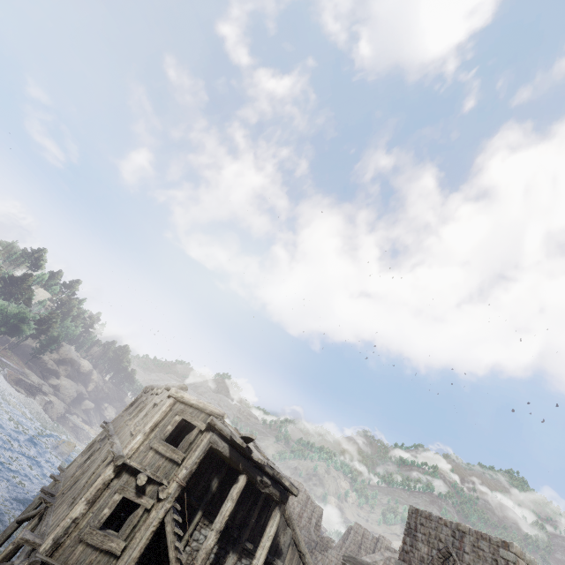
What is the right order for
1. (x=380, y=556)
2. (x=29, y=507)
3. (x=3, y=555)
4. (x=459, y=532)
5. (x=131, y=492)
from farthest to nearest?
(x=380, y=556) → (x=459, y=532) → (x=29, y=507) → (x=3, y=555) → (x=131, y=492)

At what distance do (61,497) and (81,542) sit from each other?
371 centimetres

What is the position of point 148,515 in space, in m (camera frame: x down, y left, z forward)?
(7.98, 4.59, 9.70)

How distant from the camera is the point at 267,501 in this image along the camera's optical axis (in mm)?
13836

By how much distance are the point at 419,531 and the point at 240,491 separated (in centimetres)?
1305

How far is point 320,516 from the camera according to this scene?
4022 cm

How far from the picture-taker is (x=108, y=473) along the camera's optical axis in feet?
30.9

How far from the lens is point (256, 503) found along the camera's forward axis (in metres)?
13.5

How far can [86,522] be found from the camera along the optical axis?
8.83 m

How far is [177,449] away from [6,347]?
87423mm

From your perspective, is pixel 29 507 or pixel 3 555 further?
pixel 29 507

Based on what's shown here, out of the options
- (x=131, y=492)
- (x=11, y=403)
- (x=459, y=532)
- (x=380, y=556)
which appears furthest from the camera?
(x=11, y=403)

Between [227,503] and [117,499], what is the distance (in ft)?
12.9

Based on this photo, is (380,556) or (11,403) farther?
(11,403)

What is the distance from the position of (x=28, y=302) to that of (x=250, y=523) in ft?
298

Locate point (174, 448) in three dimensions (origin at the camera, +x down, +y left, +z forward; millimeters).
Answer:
(6291, 4088, 10680)

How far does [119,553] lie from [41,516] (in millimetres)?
5189

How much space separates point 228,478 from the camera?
1320 centimetres

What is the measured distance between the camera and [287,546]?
13609mm

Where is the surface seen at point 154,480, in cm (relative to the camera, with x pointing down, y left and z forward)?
(709, 460, 1011)

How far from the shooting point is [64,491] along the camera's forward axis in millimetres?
11023

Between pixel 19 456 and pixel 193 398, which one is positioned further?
pixel 19 456

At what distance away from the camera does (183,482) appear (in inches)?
405
